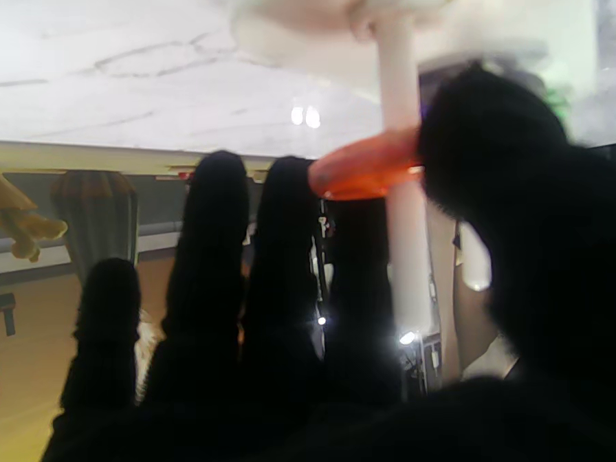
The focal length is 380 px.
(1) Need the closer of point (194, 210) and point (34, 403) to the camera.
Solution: point (194, 210)
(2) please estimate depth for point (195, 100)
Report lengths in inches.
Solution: 9.1
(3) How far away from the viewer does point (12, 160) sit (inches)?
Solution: 18.3
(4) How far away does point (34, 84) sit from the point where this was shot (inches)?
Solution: 7.1
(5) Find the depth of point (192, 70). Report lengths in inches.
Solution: 7.6
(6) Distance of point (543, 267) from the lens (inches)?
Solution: 2.6
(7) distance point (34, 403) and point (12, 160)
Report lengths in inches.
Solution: 13.3
